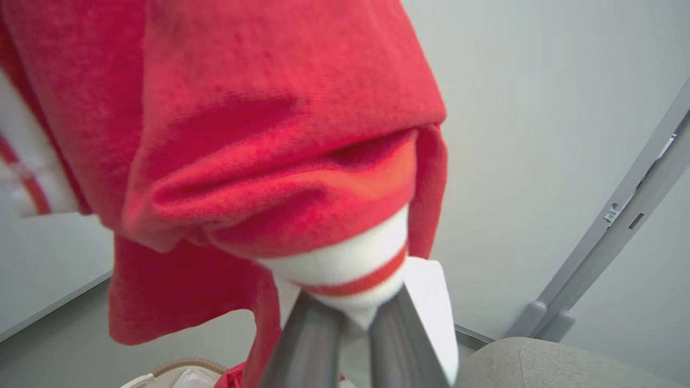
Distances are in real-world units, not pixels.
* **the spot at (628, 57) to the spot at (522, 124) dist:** 18.5 cm
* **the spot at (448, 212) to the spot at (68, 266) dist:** 79.9 cm
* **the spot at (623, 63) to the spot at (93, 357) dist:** 112.4 cm
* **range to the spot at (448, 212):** 59.0 cm
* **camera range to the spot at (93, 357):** 50.5 cm
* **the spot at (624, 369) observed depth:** 32.7 cm
